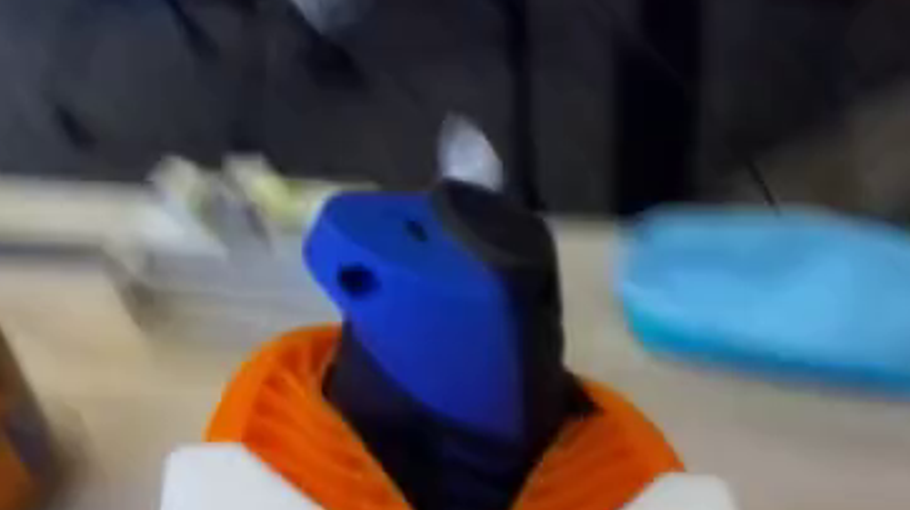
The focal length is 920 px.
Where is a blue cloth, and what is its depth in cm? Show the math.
Location: (803, 295)
Opposite edges: (796, 377), (825, 214)
Apparent size = √((825 - 796)² + (377 - 214)²) = 166 px
Physical size ≈ 10.9 cm
Distance from the camera = focal length · physical size / apparent size = 920 · 10.9 / 166 = 60.4 cm
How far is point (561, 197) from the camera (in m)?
2.231
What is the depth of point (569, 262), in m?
0.719
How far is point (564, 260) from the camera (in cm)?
71.9
